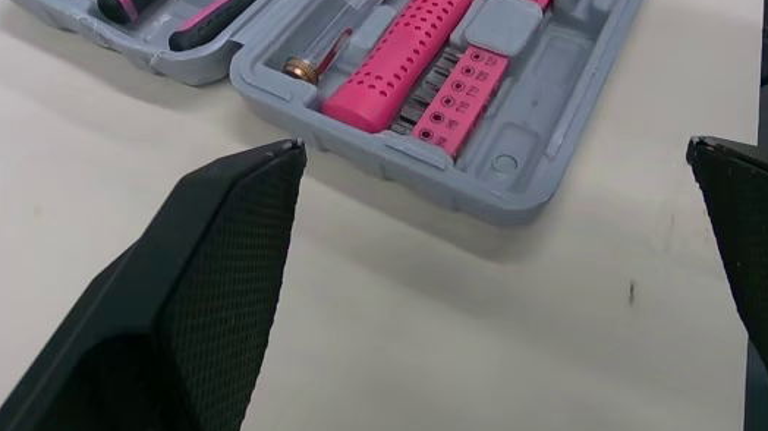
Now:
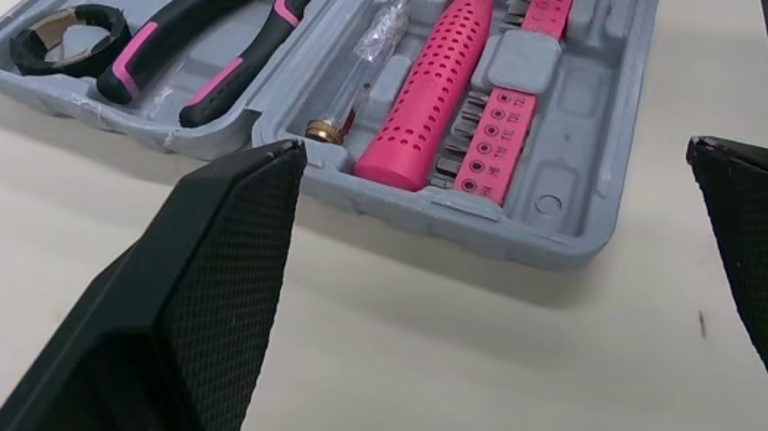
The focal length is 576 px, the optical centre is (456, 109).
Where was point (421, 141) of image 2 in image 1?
[388, 88]
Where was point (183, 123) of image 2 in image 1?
[172, 47]
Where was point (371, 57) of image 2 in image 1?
[358, 5]
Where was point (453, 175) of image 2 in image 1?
[413, 123]
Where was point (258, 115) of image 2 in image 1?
[240, 46]
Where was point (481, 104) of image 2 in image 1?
[454, 61]
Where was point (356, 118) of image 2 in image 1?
[334, 60]
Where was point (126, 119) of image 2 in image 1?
[121, 38]
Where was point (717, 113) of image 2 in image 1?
[692, 97]
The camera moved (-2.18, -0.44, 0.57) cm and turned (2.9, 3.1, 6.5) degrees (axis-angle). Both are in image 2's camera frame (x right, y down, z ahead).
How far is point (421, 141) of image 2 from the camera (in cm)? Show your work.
Match in image 1: (388, 88)
Lens distortion: small
Without the rotation = (388, 88) rotated by (-2.9, -3.1, -6.5) degrees = (356, 127)
Disparity in x = 356 − 421 = -65 px
Pixels from centre = 356 − 456 = -100 px
Depth = (focal length × move right − pixels from centre × move ahead) / disparity = (576 × (-2.18) − (-100) × 0.57) / (-65) = (-1255.68 − (-57)) / (-65) = -1198.68 / (-65) = 18.4 cm
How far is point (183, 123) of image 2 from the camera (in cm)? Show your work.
Match in image 1: (172, 47)
Lens distortion: small
Without the rotation = (172, 47) rotated by (-2.9, -3.1, -6.5) degrees = (129, 110)
Disparity in x = 129 − 183 = -54 px
Pixels from centre = 129 − 456 = -327 px
Depth = (focal length × move right − pixels from centre × move ahead) / disparity = (576 × (-2.18) − (-327) × 0.57) / (-54) = (-1255.68 − (-186.39)) / (-54) = -1069.29 / (-54) = 19.8 cm
